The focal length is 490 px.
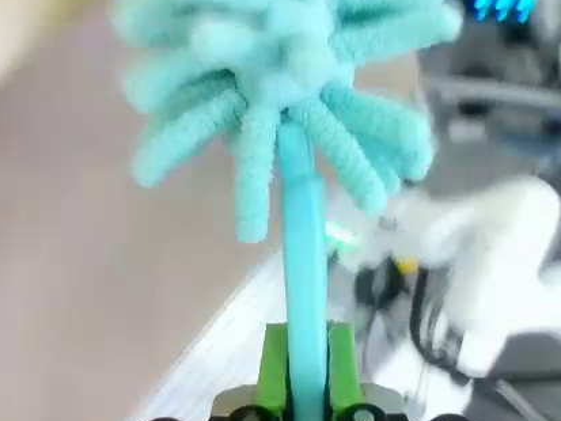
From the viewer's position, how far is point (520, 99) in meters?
1.799

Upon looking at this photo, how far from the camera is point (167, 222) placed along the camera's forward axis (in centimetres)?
54.6

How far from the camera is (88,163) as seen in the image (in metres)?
0.469

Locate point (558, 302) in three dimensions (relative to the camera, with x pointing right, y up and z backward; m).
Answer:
(0.403, -0.131, -0.628)

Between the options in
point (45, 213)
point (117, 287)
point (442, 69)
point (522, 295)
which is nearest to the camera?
point (45, 213)

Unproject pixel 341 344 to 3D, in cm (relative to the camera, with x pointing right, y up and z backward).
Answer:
(1.6, -3.6, -12.8)

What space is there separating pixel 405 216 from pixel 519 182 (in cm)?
18.8

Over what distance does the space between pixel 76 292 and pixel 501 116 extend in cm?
235.5

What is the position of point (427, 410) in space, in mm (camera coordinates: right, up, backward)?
(395, -542, -1221)

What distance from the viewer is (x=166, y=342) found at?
0.587m

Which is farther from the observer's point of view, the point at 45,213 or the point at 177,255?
the point at 177,255

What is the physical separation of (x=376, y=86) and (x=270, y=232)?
0.270m

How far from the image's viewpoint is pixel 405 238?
2.517ft

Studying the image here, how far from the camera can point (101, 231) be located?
497 mm

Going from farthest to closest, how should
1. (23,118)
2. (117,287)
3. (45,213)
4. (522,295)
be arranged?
(522,295) → (117,287) → (45,213) → (23,118)

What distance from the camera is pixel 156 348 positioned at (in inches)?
22.76

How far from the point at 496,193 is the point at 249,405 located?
66.8 centimetres

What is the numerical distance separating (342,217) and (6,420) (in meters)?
0.607

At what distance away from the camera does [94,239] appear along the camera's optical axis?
49.3 centimetres

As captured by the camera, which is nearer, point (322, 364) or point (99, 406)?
point (322, 364)

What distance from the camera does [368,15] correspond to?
0.118 metres

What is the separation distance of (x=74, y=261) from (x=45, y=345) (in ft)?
0.331

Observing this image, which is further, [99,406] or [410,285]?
[410,285]
